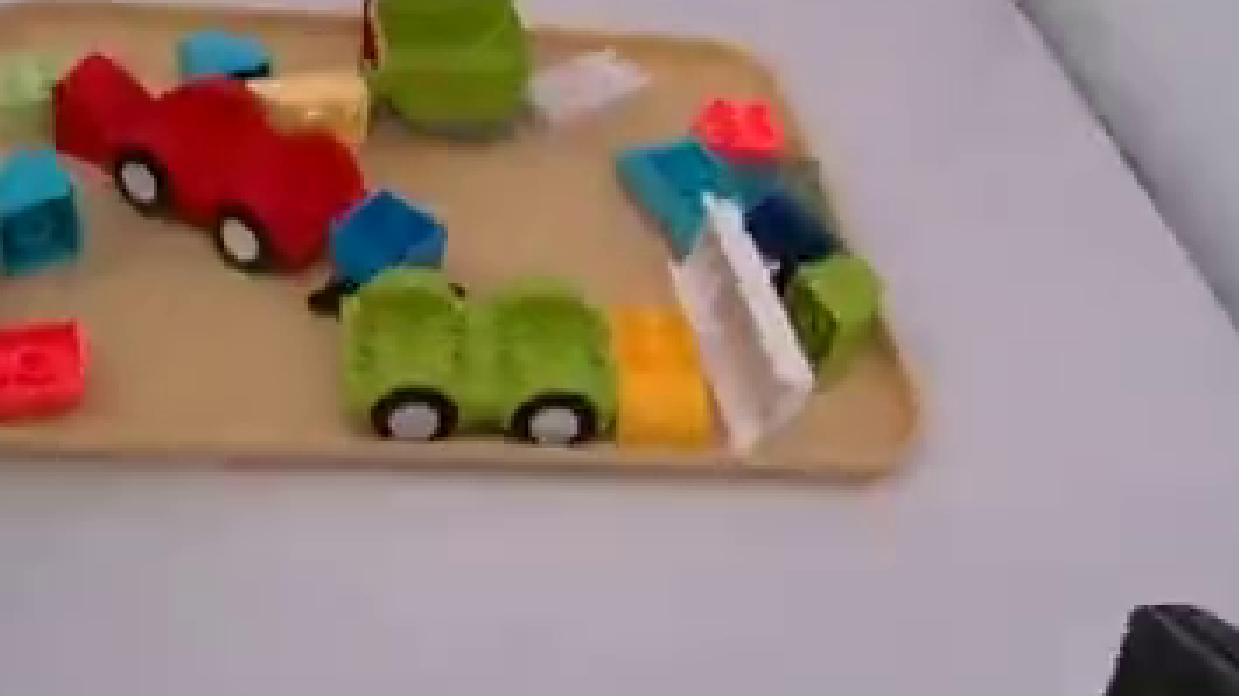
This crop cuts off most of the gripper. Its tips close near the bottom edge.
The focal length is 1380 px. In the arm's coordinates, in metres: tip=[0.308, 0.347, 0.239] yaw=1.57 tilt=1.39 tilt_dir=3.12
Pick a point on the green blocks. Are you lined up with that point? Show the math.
Green blocks: at (484, 354)
Where the gripper would land, going straight down: below the picture
Gap right in the picture ≈ 0.040 m
Gap up in the picture ≈ 0.291 m
Picture right, in the arm's axes = (cos(yaw), sin(yaw)) = (cos(1.57), sin(1.57)) = (0.001, 1.000)
Picture up, in the arm's axes = (-sin(yaw), cos(yaw)) = (-1.000, 0.001)
Move = gap right × picture right + gap up × picture up = 0.040 × (0.001, 1.000) + 0.291 × (-1.000, 0.001) = (-0.291, 0.040) m
New position = tip + move = (0.308, 0.347) + (-0.291, 0.040) = (0.017, 0.387) m
Distance to move = √((-0.291)² + 0.040²) = 0.294 m
Lined up (within 0.02 m)? 0.294 ≥ 0.02, so no
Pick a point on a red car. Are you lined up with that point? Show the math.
Red car: at (232, 176)
Where the gripper would land, going straight down: below the picture
Gap right in the picture ≈ -0.057 m
Gap up in the picture ≈ 0.365 m
Picture right, in the arm's axes = (cos(yaw), sin(yaw)) = (cos(1.57), sin(1.57)) = (0.001, 1.000)
Picture up, in the arm's axes = (-sin(yaw), cos(yaw)) = (-1.000, 0.001)
Move = gap right × picture right + gap up × picture up = -0.057 × (0.001, 1.000) + 0.365 × (-1.000, 0.001) = (-0.365, -0.057) m
New position = tip + move = (0.308, 0.347) + (-0.365, -0.057) = (-0.057, 0.290) m
Distance to move = √((-0.365)² + (-0.057)²) = 0.369 m
Lined up (within 0.02 m)? 0.369 ≥ 0.02, so no
